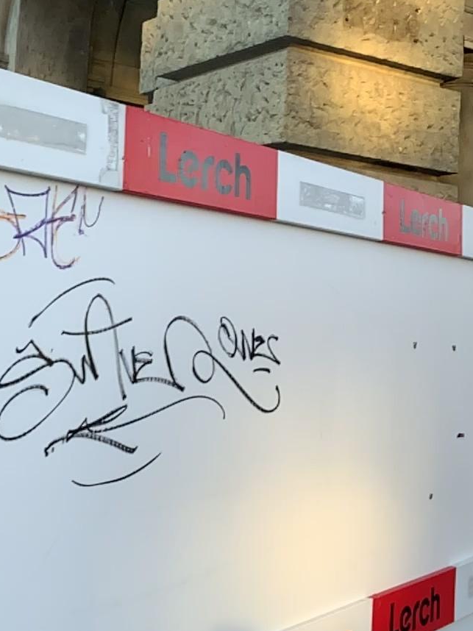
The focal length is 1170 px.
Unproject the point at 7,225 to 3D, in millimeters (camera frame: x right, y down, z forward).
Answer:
(-349, -139, 1811)

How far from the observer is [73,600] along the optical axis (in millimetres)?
1967

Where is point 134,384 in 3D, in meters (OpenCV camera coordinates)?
(-0.18, 0.12, 2.08)

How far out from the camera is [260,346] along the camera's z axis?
2.45 m

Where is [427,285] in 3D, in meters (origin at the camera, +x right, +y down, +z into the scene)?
(0.50, -0.08, 3.09)

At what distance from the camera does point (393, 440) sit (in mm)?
2961

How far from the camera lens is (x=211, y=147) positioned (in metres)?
2.27

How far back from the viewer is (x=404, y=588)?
3.01 metres

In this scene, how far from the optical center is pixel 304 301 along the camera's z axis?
259 centimetres

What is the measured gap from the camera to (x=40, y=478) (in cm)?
189

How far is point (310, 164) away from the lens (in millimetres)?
2586

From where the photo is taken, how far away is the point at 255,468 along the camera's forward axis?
244cm
